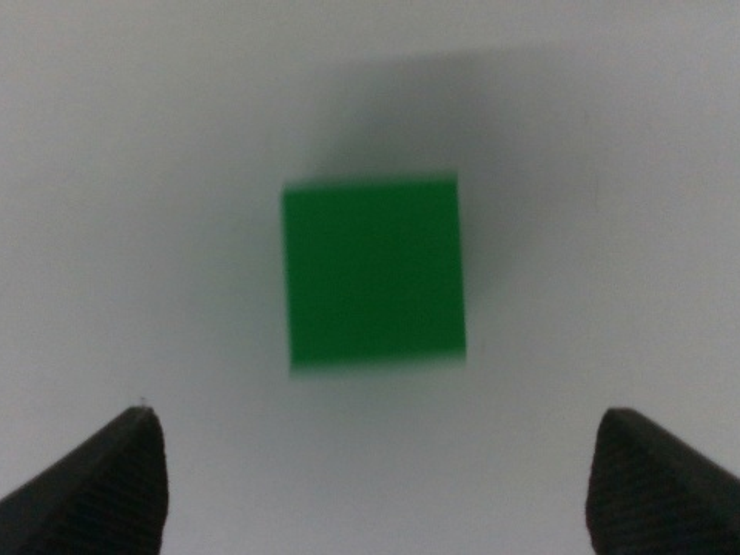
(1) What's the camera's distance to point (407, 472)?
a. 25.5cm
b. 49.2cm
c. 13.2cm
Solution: a.
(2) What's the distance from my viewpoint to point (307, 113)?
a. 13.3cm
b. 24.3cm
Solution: b.
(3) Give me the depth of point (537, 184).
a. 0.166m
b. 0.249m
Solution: b.
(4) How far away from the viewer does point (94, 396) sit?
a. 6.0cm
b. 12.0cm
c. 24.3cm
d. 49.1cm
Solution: c.
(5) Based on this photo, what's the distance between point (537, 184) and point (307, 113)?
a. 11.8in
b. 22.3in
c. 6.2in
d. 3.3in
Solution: d.
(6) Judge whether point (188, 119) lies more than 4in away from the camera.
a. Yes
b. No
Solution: a.
